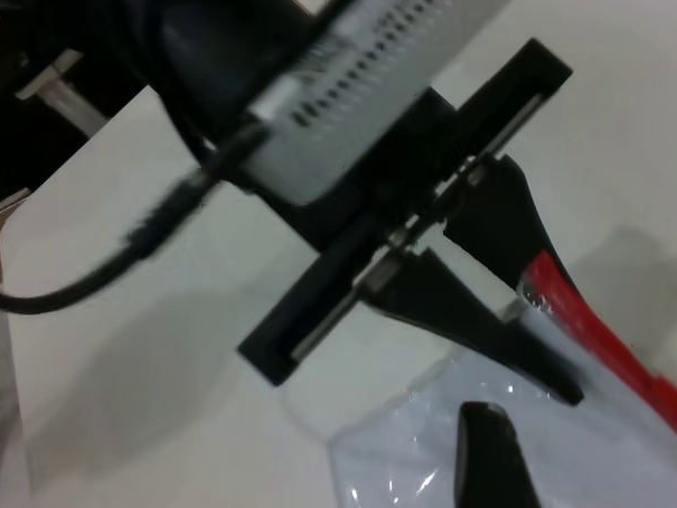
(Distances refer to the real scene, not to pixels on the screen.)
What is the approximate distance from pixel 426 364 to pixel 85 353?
0.971ft

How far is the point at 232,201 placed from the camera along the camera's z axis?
524 mm

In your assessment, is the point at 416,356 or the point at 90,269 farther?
the point at 90,269

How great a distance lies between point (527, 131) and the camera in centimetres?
40.4

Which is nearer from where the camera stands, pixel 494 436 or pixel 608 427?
pixel 494 436

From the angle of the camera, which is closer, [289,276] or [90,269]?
[289,276]

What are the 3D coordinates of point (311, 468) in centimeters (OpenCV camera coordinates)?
(-1.4, 11.5, 36.5)

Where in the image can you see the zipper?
[602,336]

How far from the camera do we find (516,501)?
0.088 meters

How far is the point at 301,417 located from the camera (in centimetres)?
38.6

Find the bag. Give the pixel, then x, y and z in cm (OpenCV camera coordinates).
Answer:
(434, 471), at (4.6, 10.4, 32.5)

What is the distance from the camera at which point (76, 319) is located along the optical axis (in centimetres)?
55.8

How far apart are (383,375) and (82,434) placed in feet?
0.789

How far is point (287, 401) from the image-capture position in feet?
1.306

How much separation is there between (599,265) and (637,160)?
0.208 ft

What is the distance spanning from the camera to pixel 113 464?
1.474 feet

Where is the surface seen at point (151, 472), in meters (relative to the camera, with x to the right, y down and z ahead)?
(-0.117, 0.137, 0.428)

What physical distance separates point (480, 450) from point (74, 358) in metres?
0.489

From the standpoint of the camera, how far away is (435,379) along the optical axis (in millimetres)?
350
